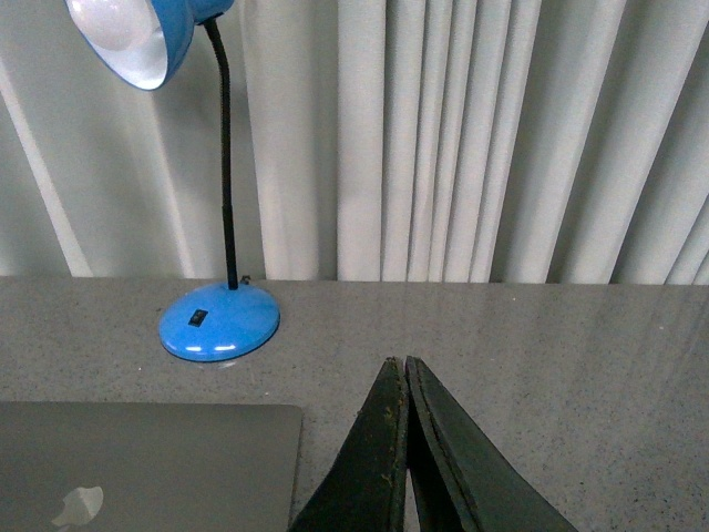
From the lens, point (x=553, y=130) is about 51.5cm away.
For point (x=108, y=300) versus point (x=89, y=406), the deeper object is point (x=108, y=300).
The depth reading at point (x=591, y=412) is 42.0cm.
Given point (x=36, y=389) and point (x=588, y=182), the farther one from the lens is point (x=588, y=182).
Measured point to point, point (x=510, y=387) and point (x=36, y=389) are 47.8cm apart.
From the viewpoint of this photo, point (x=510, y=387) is 44.7cm away.
